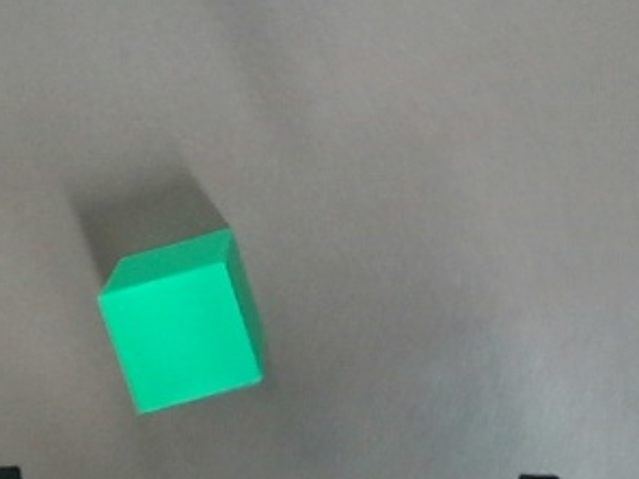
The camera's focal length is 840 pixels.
Input: What's the depth of pixel (409, 294) in this frame, in centimeters?
Output: 23.7
Input: What distance separates pixel (409, 294) from pixel (210, 367), in centimeters?
Output: 6.6
Input: Checking: how far is pixel (454, 348) from my camera right now, in centimeters?
Output: 24.3
Input: camera to pixel (607, 195) distance pls
Give it in centimeters.
Output: 23.4
Input: How far does pixel (525, 39) lie from the point of view of this shot, in centimeters?
Output: 21.9
